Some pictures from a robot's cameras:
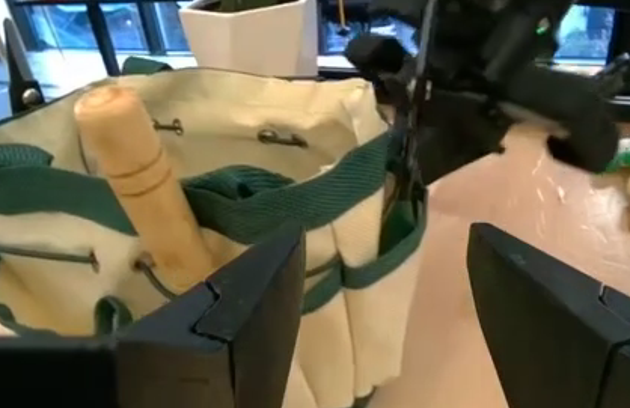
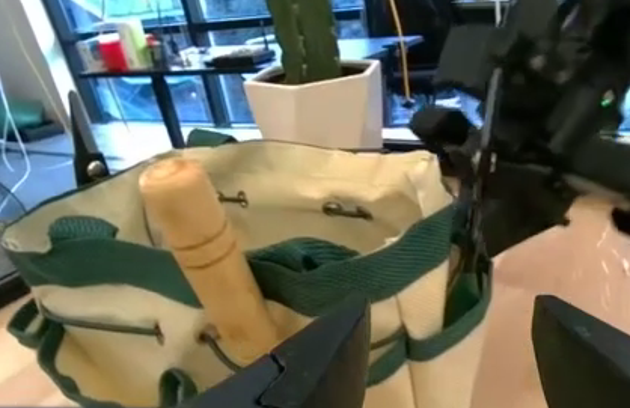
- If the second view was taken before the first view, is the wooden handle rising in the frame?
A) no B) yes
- B)
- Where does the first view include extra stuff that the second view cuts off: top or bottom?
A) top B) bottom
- B)
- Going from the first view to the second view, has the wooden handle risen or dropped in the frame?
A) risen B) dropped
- B)
